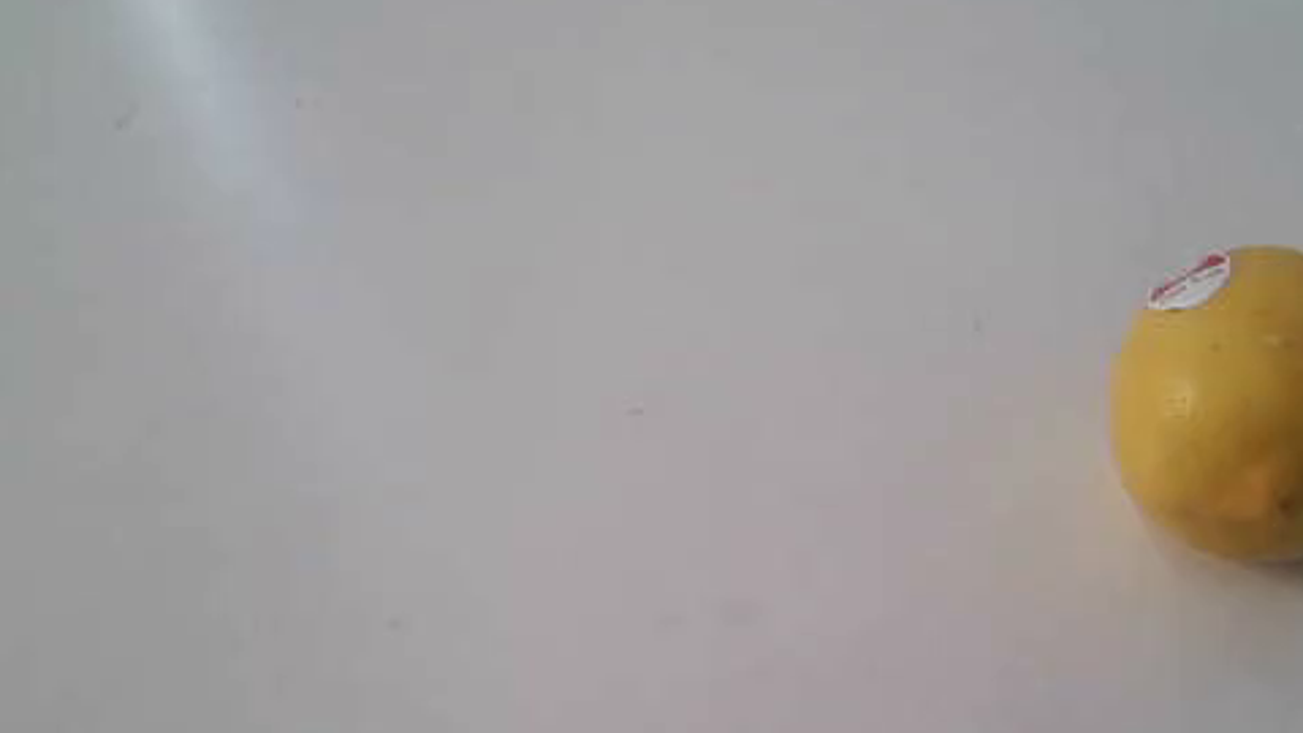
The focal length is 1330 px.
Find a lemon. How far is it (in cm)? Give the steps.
Location: (1263, 395)
Edge pixels: (1264, 248), (1264, 557)
Size in pixels = 557 − 248 = 309 px
Physical size ≈ 5.8 cm
Depth = focal length × physical size / size in pixels = 1330 × 5.8 / 309 = 25.0 cm
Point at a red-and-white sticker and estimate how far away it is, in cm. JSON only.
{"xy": [1179, 294], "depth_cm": 25.5}
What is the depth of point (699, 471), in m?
0.303
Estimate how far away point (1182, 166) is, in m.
0.360
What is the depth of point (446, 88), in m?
0.431
